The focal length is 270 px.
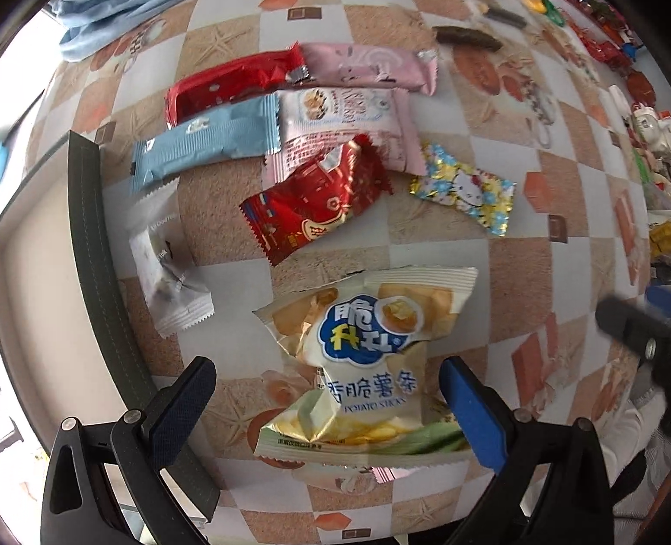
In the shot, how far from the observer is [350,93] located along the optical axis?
0.209 m

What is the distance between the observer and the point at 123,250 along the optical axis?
0.226 meters

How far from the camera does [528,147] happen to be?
0.792ft

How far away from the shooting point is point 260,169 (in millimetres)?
230

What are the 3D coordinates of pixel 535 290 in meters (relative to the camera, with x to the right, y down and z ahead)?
(0.235, 0.018, 0.246)

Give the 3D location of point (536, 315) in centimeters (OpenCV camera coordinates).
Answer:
(24.0, 4.8, 24.9)

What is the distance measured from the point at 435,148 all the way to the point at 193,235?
0.821 feet

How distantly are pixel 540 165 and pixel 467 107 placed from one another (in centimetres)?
12.0

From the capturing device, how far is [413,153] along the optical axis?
0.226 metres

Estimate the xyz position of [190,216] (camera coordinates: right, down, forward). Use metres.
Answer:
(-0.141, -0.056, 0.229)

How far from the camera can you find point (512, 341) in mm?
249

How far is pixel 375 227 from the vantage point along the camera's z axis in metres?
0.237

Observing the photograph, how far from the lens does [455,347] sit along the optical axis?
0.802ft

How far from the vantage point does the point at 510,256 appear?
243 millimetres

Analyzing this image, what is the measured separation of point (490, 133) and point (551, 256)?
162 mm

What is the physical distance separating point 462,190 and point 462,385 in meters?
0.206

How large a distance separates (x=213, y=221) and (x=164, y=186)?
0.072 meters

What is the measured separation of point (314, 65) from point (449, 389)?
0.288 m
